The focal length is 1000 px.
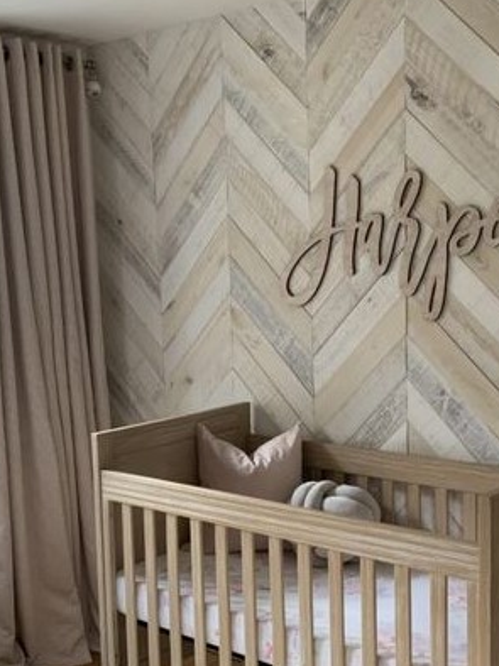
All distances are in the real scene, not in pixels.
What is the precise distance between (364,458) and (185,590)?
0.70 metres

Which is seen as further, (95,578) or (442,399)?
(95,578)

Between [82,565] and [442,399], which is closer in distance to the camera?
[442,399]

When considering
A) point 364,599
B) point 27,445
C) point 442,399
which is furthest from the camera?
point 27,445

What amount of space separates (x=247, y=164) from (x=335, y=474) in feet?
3.58

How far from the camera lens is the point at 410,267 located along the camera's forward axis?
3.03m

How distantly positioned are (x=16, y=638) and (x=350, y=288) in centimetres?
176

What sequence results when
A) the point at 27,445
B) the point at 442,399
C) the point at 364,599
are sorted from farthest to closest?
the point at 27,445 → the point at 442,399 → the point at 364,599

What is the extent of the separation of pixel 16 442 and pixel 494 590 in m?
1.92

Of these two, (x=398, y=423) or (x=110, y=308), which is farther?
(x=110, y=308)

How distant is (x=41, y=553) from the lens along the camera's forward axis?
3613mm

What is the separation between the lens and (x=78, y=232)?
150 inches

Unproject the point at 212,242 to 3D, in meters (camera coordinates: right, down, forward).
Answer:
(-0.13, -0.32, 3.58)

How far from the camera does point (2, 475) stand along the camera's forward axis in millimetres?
3459

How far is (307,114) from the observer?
3.27m

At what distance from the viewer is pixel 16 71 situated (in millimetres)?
3521

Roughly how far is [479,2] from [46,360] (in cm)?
186

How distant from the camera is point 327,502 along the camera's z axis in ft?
9.70

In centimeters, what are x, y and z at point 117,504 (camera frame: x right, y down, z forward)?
(-40, 52, 300)

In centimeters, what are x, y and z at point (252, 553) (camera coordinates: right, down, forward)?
(1, 58, 260)

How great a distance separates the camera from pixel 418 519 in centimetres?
302

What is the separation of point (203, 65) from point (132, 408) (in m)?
1.32

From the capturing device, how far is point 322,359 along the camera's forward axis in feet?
10.8
